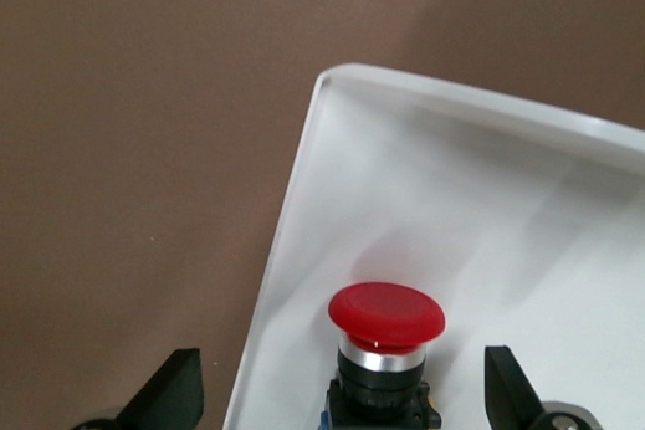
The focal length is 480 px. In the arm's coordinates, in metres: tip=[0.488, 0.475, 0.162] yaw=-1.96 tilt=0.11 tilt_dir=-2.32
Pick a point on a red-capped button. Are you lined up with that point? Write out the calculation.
Red-capped button: at (387, 317)
Where the gripper would land: (342, 354)
Error right in the image ≈ 0.015 m
Error up in the image ≈ 0.014 m
Image right, in the arm's axes = (cos(yaw), sin(yaw)) = (cos(-1.96), sin(-1.96)) = (-0.379, -0.925)
Image up, in the arm's axes = (-sin(yaw), cos(yaw)) = (0.925, -0.379)
Move = error right × image right + error up × image up = 0.015 × (-0.379, -0.925) + 0.014 × (0.925, -0.379) = (0.007, -0.019) m
Goal = tip + move = (0.488, 0.475) + (0.007, -0.019) = (0.495, 0.456) m
Distance to move = √(0.007² + (-0.019)²) = 0.02025 m
Lined up (within 0.02 m)? 0.02025 ≥ 0.02, so no
